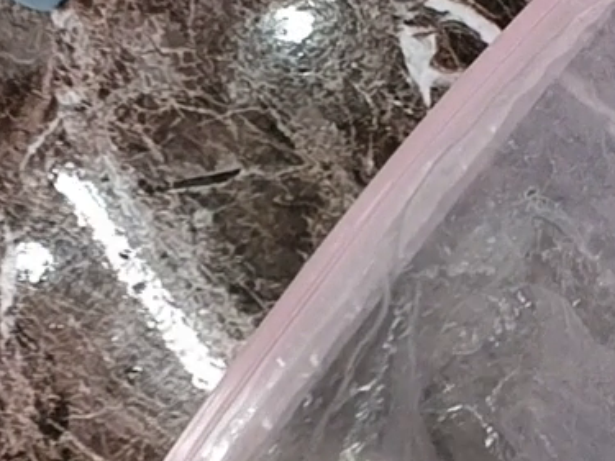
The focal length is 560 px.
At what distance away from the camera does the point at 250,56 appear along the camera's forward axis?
13.3cm

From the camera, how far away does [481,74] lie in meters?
0.125

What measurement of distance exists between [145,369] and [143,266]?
0.026 m

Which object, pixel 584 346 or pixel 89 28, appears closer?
pixel 584 346

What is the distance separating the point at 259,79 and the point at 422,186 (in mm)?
47

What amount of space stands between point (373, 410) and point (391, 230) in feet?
0.136

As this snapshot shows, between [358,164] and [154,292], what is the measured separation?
0.191 ft

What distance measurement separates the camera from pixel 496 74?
124mm

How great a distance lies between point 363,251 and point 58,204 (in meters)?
0.081

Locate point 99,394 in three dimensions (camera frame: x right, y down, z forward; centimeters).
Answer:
(-5.5, 4.3, 13.6)

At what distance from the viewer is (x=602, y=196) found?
120 millimetres

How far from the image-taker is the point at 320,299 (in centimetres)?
12.4

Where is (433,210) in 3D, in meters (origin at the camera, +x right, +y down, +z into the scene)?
(0.028, -0.004, 0.125)

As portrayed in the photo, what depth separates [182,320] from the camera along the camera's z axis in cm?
13.3

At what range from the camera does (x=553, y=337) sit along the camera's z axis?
121mm

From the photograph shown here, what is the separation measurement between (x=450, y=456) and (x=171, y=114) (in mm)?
107

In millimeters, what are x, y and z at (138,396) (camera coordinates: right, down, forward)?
(-43, 42, 135)

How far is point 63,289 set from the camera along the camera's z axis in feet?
0.454

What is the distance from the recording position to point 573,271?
120 millimetres
